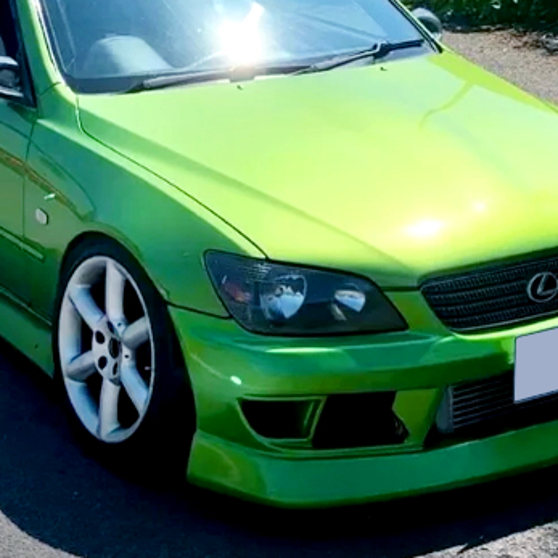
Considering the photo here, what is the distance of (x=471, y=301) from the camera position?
14.4ft

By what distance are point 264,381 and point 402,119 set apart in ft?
4.02

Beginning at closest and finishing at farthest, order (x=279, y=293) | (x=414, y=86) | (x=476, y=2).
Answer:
1. (x=279, y=293)
2. (x=414, y=86)
3. (x=476, y=2)

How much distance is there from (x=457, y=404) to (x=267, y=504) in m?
0.58

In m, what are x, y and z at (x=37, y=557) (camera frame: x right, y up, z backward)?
(-0.66, -0.75, -4.36)

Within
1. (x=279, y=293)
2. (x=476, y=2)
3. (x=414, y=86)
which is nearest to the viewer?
(x=279, y=293)

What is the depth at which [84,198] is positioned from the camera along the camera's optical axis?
15.8ft

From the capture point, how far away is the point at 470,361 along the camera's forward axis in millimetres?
4323

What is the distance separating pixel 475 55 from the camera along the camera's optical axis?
10.7 m

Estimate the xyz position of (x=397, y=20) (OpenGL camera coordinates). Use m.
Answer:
(0.45, 0.99, -6.05)

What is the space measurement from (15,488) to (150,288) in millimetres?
757

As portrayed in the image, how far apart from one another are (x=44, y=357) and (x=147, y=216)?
0.78 m

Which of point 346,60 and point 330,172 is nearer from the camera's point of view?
point 330,172

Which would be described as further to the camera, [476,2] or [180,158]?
[476,2]

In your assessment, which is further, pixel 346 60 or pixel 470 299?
pixel 346 60

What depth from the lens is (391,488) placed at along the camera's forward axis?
4.33m

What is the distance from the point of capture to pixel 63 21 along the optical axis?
5.44m

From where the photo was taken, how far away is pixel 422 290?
170 inches

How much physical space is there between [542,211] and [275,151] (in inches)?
32.5

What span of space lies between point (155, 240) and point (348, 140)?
2.47 feet

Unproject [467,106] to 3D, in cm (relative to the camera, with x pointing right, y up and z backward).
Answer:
(63, 57, -531)

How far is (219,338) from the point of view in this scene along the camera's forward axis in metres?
4.36

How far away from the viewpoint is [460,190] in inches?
183
